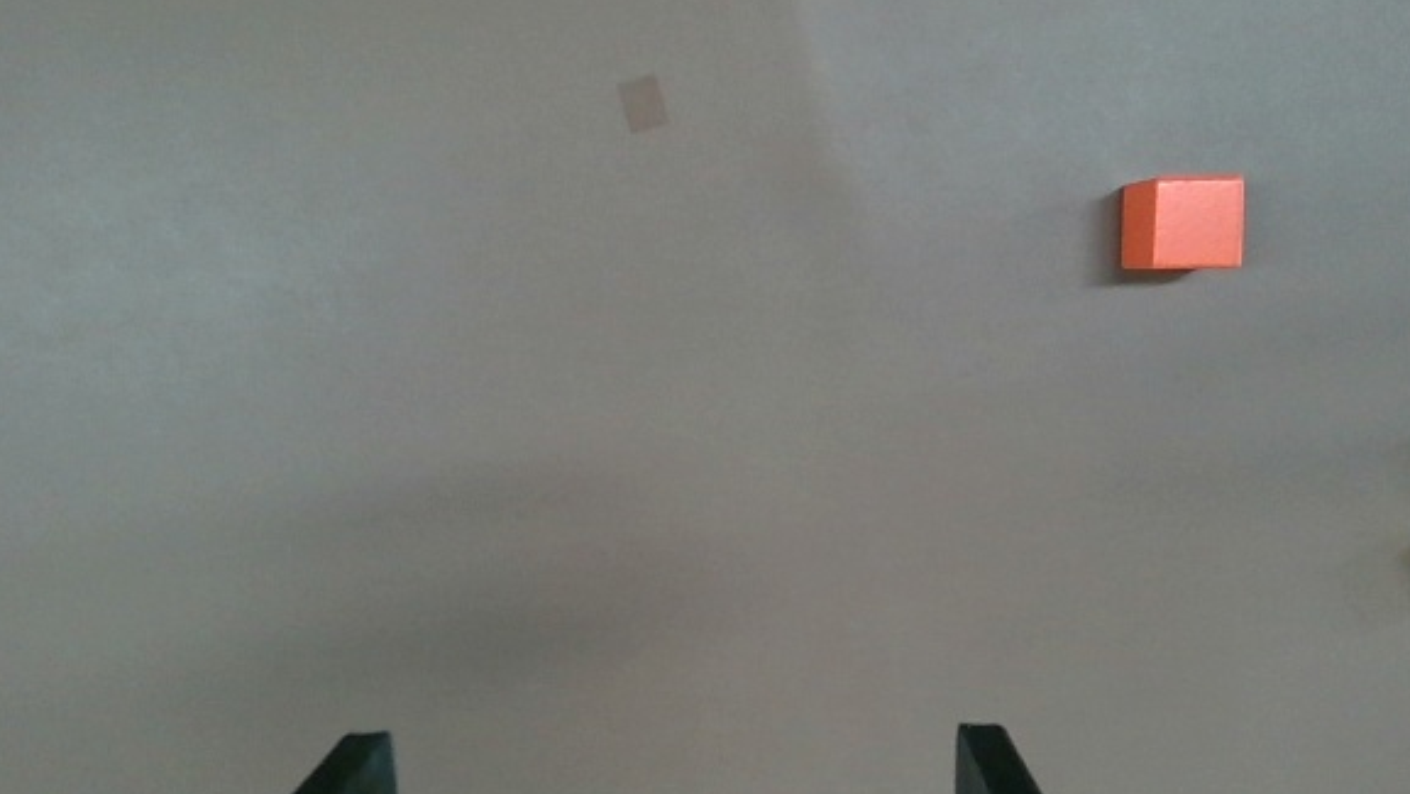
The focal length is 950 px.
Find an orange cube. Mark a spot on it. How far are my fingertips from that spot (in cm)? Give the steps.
Where the fingertips would meet: at (681, 744), depth ≈ 16.4 cm
Orange cube: at (1181, 218), depth ≈ 50.7 cm
Forward = object depth - fingertip depth = 50.7 - 16.4 = 34.3 cm
Right of the fingertips ≈ 24.8 cm
Down from the fingertips ≈ -15.3 cm
Straight-line distance = sqrt(forward^2 + right^2 + down^2) = sqrt(34.3^2 + 24.8^2 + (-15.3)^2) = 45.0 cm
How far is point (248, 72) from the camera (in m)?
0.55
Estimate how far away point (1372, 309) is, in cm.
55.9
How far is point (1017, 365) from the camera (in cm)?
56.7
